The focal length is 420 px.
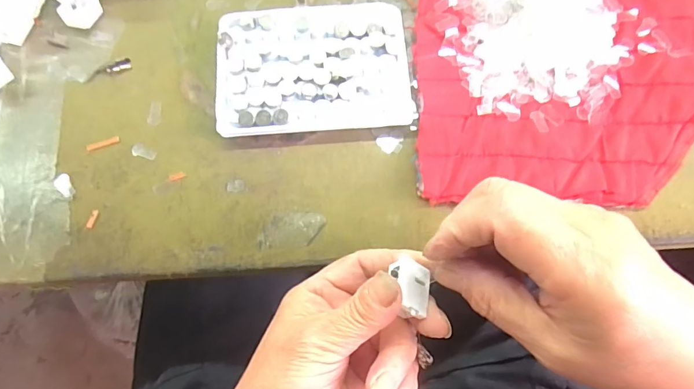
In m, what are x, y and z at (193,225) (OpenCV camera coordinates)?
(-0.100, 0.020, 0.269)

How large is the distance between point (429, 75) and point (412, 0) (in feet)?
0.230

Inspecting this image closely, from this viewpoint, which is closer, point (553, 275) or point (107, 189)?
point (553, 275)

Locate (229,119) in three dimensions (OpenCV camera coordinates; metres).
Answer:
(-0.078, -0.050, 0.280)

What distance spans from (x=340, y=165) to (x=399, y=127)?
5.0 centimetres

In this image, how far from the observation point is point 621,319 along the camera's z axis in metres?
0.138

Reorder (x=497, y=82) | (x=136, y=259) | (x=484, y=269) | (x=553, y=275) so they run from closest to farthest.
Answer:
(x=553, y=275) → (x=484, y=269) → (x=136, y=259) → (x=497, y=82)

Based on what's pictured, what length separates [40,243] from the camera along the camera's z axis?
265 millimetres

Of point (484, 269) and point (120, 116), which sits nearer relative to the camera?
point (484, 269)

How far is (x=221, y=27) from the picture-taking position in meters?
0.302

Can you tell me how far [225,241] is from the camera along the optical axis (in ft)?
0.873

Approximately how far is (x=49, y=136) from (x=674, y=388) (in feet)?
1.224

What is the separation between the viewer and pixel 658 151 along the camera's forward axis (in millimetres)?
275

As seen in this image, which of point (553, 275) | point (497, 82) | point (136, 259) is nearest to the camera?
point (553, 275)

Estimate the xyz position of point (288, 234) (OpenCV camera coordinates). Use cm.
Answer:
(-3.8, 2.7, 26.7)

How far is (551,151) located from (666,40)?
4.84 inches

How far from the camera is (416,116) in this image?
28.7 centimetres

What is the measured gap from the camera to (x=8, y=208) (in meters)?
0.273

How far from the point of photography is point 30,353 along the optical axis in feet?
3.200

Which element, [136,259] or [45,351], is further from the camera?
[45,351]

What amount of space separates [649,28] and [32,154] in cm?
44.0

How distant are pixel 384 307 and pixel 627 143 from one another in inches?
8.30

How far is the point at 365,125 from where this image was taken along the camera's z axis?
28.7cm
